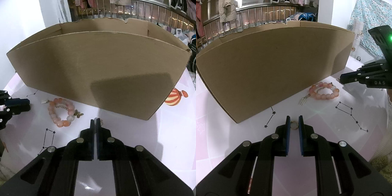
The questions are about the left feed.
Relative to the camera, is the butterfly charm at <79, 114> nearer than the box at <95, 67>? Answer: No.
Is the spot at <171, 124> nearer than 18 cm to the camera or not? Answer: Yes.
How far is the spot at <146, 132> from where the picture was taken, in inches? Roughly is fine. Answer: Maybe 4 in.
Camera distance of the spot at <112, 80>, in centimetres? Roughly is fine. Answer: About 9 cm from the camera.
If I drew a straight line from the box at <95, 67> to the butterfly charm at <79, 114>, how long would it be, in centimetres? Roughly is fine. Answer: My estimate is 8 cm.
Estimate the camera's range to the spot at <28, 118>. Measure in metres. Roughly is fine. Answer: Around 0.14 m.
